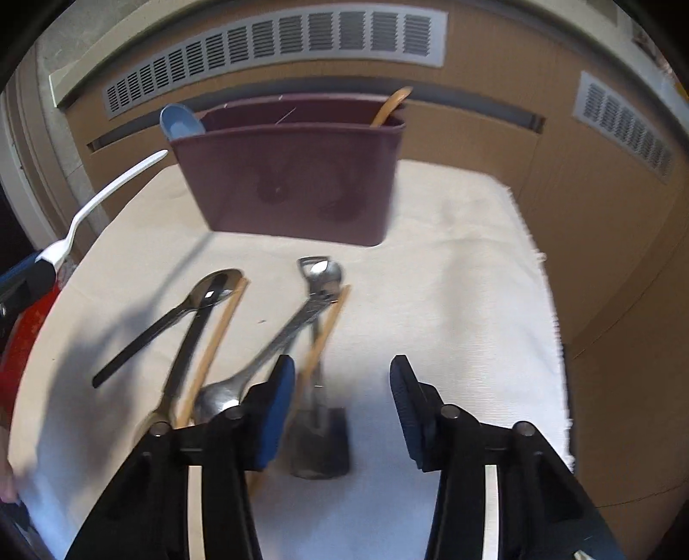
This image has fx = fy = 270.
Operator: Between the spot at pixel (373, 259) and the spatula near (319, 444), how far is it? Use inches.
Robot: Roughly 5.1 inches in a straight line.
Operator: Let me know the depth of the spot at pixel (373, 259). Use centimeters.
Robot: 19.3 centimeters, roughly.
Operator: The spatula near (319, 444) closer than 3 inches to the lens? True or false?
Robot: False
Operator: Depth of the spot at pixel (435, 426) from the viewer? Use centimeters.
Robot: It's 7.4 centimeters away.
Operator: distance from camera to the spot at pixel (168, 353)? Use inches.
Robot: It's about 5.8 inches away.
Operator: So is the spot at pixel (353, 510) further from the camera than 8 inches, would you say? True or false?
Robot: False
